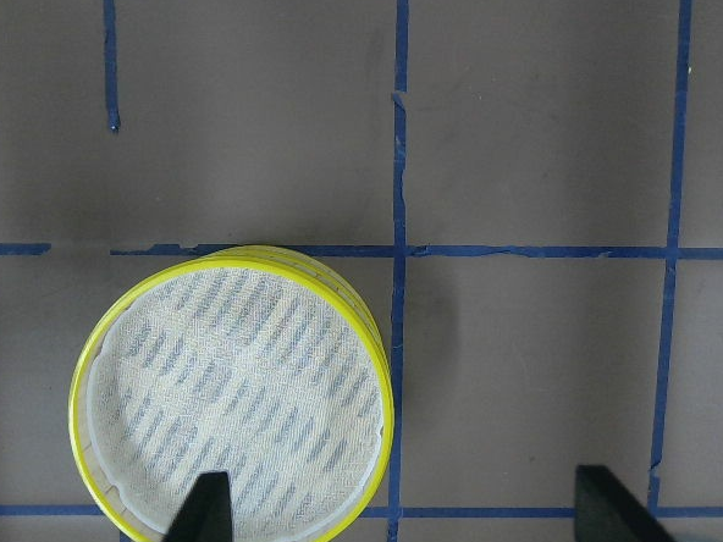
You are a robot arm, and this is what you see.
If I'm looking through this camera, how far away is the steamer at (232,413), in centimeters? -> 41.9 cm
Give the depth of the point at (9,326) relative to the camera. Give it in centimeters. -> 49.1 cm
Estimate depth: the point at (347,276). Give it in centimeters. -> 49.2 cm
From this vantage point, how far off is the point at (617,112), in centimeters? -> 48.0 cm
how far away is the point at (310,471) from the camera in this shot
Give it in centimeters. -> 41.7 cm
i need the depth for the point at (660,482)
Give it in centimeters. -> 51.7 cm
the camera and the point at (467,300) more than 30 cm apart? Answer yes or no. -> yes
